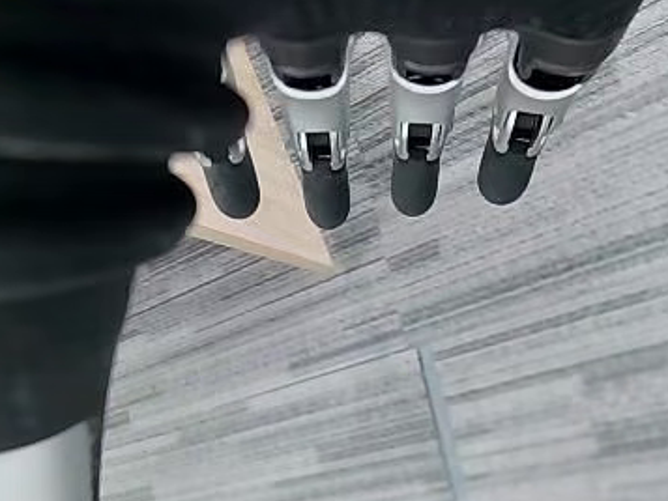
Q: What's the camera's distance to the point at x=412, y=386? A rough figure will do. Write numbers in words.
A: Twenty-eight inches.
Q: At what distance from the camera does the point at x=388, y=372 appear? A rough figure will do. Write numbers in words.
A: Twenty-eight inches.
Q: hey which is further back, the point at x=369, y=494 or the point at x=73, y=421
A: The point at x=369, y=494.
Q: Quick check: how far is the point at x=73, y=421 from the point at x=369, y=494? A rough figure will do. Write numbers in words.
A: Twenty-seven inches.
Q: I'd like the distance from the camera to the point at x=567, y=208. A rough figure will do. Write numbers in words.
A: Twenty-six inches.
